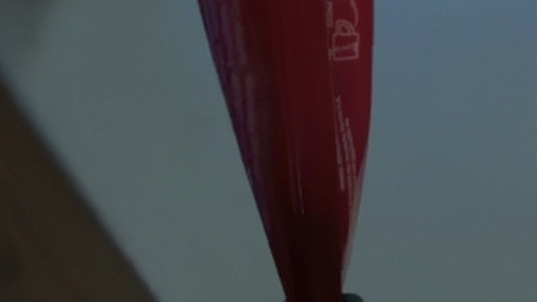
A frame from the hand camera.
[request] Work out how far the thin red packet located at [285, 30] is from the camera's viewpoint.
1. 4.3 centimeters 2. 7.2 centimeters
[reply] 2.
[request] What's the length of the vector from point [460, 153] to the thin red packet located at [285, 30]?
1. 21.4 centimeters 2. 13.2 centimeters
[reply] 1.
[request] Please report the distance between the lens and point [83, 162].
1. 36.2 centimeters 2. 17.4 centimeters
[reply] 1.
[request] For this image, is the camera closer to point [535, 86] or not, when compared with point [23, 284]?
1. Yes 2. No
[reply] 1.
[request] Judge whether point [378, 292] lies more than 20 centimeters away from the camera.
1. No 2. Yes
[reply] 2.
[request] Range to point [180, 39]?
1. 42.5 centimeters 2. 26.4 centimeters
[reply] 2.
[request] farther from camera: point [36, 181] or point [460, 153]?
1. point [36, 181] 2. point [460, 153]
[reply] 1.
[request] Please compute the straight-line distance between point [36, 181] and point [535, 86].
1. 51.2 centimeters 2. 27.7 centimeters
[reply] 2.
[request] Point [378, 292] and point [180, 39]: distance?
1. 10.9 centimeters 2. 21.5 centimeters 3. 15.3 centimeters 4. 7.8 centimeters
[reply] 2.
